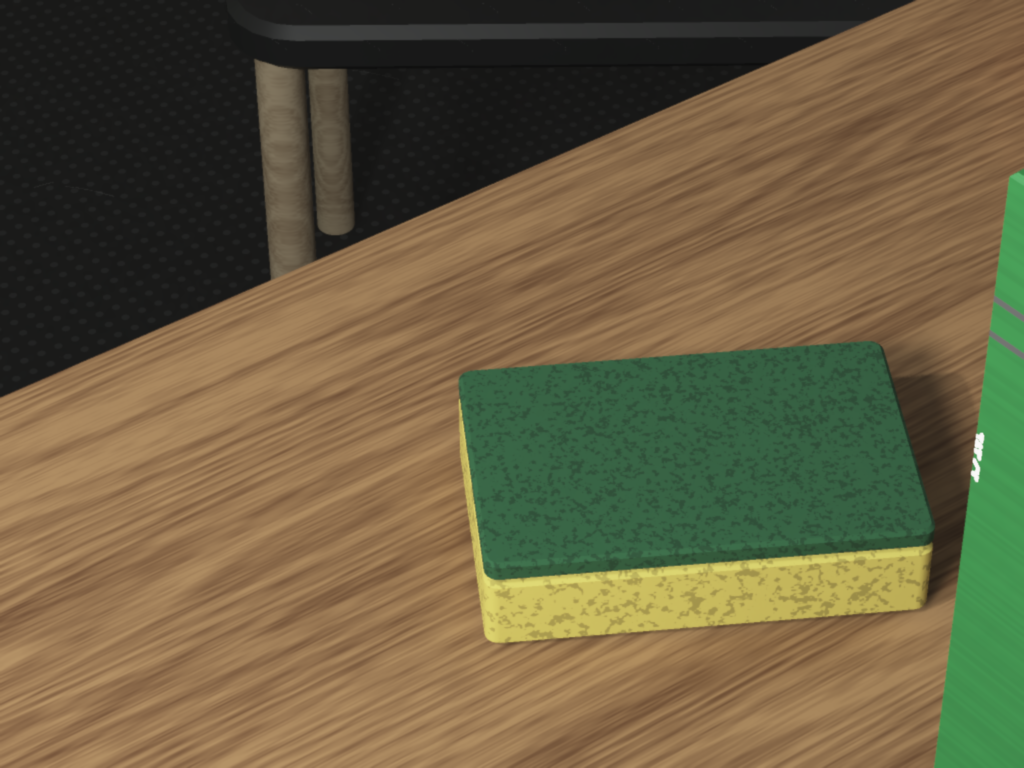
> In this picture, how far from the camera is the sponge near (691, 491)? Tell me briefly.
About 77.0 centimetres from the camera.
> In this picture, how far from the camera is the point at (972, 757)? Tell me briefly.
About 51.5 centimetres from the camera.
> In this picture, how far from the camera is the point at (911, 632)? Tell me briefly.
About 77.4 centimetres from the camera.
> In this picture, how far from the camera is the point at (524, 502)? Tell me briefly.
About 76.7 centimetres from the camera.
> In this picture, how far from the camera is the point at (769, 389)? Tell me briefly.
About 79.8 centimetres from the camera.
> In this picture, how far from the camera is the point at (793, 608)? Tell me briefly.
About 77.2 centimetres from the camera.
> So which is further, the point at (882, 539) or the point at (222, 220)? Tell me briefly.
The more distant is the point at (222, 220).
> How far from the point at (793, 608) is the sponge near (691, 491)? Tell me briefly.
About 3.9 centimetres apart.
